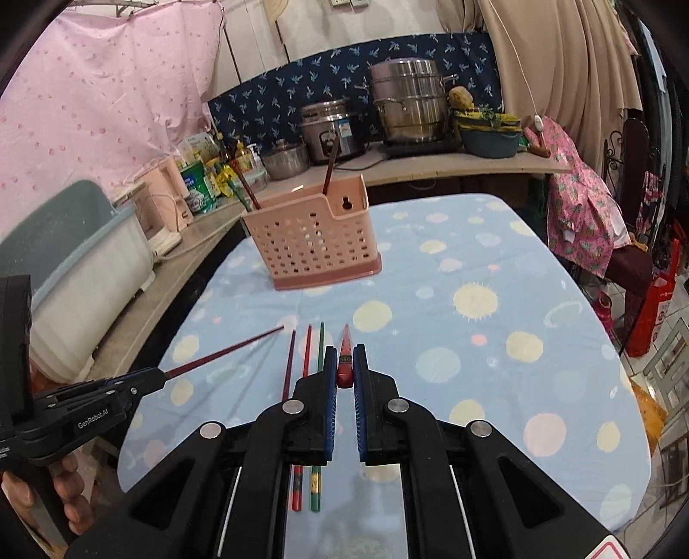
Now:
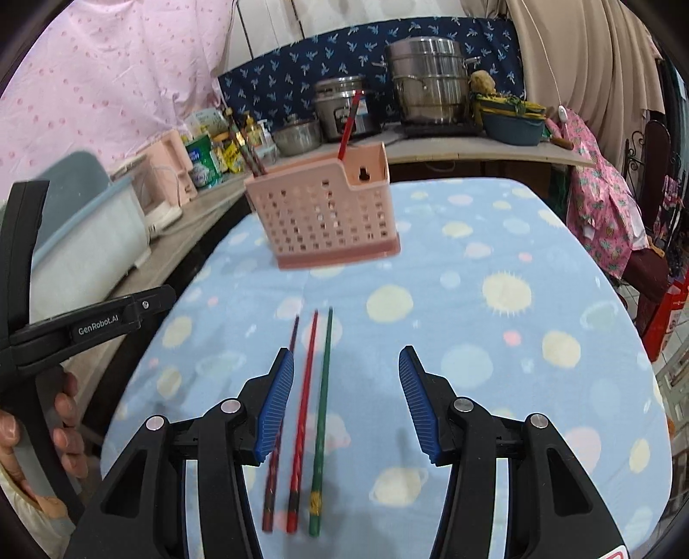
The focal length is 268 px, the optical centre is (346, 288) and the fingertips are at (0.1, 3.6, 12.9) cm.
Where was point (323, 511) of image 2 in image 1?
[322, 489]
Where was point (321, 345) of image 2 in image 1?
[315, 354]
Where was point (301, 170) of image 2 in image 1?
[291, 204]
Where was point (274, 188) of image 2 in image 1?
[268, 220]
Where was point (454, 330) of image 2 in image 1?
[428, 336]
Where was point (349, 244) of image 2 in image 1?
[336, 266]
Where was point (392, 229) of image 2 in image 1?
[373, 251]
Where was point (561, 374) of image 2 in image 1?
[525, 368]
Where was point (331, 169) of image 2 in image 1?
[317, 202]
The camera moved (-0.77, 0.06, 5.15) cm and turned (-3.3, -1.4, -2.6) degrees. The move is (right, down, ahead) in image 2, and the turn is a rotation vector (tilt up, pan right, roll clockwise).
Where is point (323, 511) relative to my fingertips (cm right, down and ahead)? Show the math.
Same point in image 1: (322, 489)
Lens distortion: too large to triangulate
Depth by eye ≈ 15.1 cm
Right of the camera ≈ -1.7 cm
Down from the camera ≈ 17.1 cm
From the fingertips = (right, down, depth) - fingertips = (-1.7, 17.1, 15.1) - (0.1, 3.6, 12.9) = (-1.8, 13.5, 2.2) cm
Between the fingers? no
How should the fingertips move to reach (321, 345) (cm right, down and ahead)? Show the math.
Same point in image 1: (315, 354)
Lens distortion: small
Corrected for the turn = (315, 354) rotated by (3.3, 1.4, 2.6) degrees = (319, 336)
Disparity in y = 336 - 345 = -9 px, too small to triangulate
Depth by eye ≈ 27.8 cm
Right of the camera = (x - centre x) × depth / focal length = (321 - 346) × 27.8 / 268 = -2.6 cm
Down from the camera = (y - centre y) × depth / focal length = (345 - 288) × 27.8 / 268 = 5.9 cm
From the fingertips = (right, down, depth) - fingertips = (-2.6, 5.9, 27.8) - (0.1, 3.6, 12.9) = (-2.7, 2.3, 14.9) cm
Between the fingers? no
